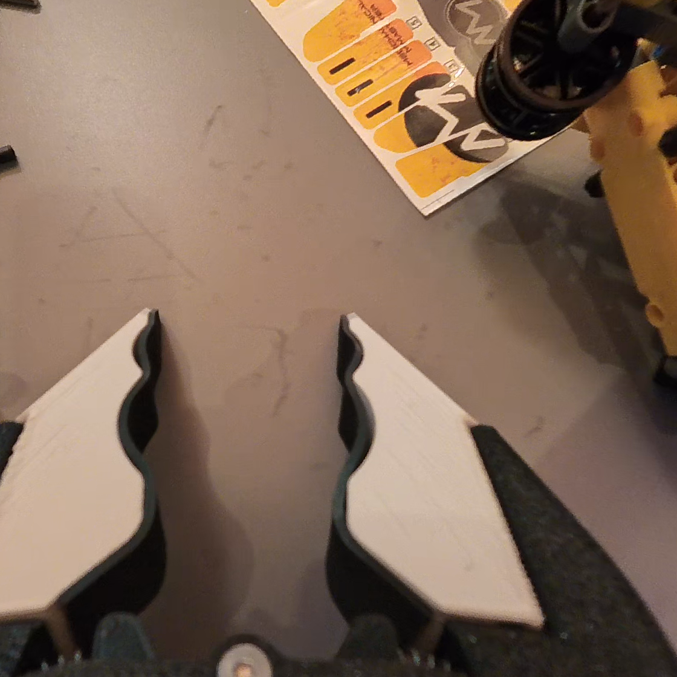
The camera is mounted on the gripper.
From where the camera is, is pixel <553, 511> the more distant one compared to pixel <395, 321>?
no

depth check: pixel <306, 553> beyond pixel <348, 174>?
no

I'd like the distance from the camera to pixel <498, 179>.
around 185 mm

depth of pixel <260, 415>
around 146 mm

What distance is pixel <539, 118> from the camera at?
around 139 mm

